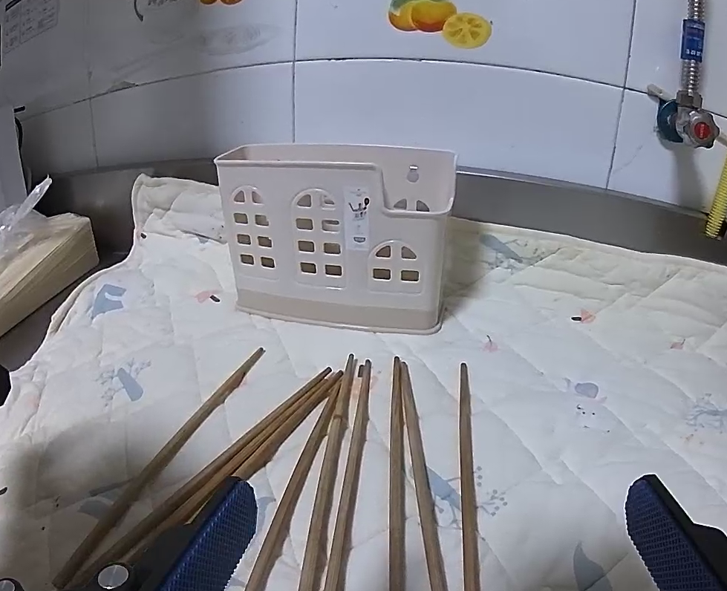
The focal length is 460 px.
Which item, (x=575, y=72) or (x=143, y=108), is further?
(x=143, y=108)

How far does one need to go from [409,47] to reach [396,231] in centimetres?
20.6

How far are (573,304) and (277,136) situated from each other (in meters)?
0.360

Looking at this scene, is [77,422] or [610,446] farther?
[77,422]

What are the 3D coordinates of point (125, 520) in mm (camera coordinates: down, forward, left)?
(125, 223, 148)

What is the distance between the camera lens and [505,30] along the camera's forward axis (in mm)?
365

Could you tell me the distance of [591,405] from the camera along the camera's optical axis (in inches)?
11.58

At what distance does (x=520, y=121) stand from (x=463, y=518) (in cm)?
35.8

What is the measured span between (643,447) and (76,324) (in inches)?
20.41

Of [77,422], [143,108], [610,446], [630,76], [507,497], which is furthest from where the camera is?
[143,108]

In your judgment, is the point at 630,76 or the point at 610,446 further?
the point at 630,76

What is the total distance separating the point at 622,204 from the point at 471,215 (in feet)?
0.493

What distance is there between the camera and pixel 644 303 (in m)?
0.388

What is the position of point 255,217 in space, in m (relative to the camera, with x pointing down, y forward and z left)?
(-0.065, 0.369, 0.090)

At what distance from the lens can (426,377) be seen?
330 mm

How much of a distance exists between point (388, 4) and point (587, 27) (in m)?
0.190

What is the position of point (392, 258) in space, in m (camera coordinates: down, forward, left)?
(-0.028, 0.353, -0.022)

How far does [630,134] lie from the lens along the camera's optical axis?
1.215ft

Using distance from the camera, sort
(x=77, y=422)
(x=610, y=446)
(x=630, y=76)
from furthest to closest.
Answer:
(x=630, y=76) > (x=77, y=422) > (x=610, y=446)

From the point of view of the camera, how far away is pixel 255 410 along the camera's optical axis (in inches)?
12.08

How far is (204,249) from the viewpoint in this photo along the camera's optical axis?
50.6cm

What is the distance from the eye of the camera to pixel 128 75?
49.4 centimetres

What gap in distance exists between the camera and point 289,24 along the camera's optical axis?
0.419 metres
